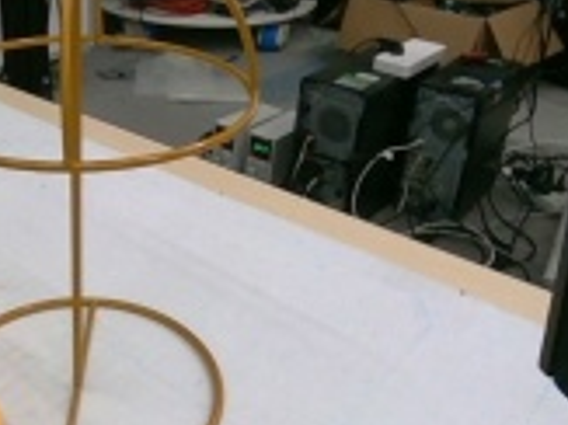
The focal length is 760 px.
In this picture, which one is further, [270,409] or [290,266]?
[290,266]

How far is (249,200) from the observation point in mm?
633

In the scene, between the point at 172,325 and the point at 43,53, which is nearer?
the point at 172,325

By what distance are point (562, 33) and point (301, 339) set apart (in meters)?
2.836

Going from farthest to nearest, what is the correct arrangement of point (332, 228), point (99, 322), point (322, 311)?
point (332, 228), point (322, 311), point (99, 322)

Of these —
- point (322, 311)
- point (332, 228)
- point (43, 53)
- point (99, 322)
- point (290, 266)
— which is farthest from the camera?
point (43, 53)

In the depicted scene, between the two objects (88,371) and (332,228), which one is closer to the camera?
(88,371)

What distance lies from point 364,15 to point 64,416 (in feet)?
9.172

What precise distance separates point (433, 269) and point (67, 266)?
0.846 ft

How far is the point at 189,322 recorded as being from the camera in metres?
0.483

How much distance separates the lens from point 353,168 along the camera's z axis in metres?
1.892

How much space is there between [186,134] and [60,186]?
1.867 m

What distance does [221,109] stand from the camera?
8.781 feet

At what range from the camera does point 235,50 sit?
3.324m

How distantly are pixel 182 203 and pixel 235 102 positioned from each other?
217.5cm

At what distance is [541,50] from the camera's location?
2.857 metres

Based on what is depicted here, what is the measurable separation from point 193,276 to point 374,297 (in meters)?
0.121

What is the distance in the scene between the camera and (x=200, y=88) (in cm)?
284.3

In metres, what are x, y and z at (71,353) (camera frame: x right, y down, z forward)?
(-0.126, 0.085, 0.439)

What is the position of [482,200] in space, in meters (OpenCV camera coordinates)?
(0.508, -0.035, 2.189)

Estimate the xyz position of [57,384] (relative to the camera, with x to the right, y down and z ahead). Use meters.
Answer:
(-0.127, 0.098, 0.416)

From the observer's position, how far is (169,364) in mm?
444

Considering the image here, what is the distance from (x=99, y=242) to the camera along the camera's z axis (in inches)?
21.78
